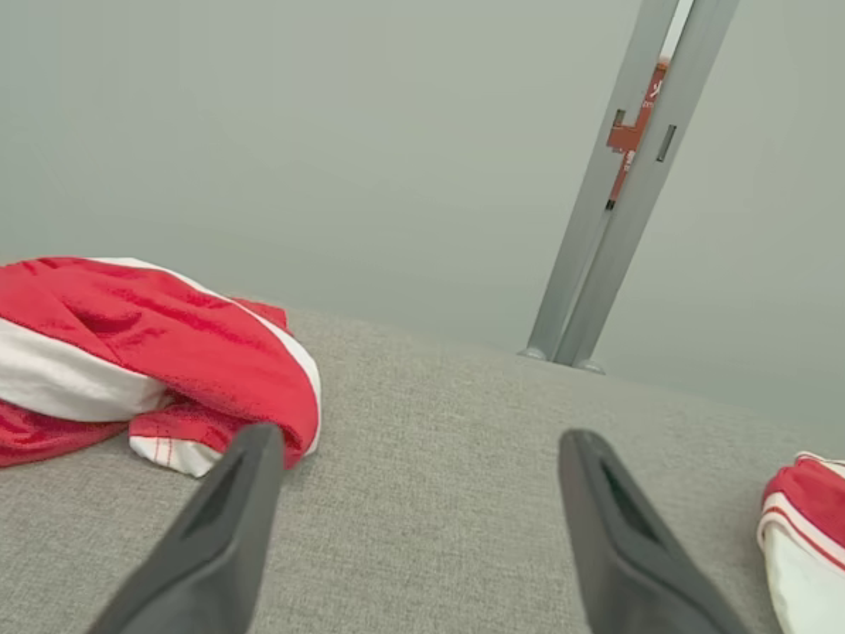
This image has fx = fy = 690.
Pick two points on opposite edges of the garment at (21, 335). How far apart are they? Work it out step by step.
True size ≈ 8.2 cm
Edges: (21, 262), (21, 462)
Apparent size = 462 - 262 = 200 px
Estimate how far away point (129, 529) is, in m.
0.249
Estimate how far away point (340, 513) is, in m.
0.277
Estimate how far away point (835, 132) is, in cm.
64.5
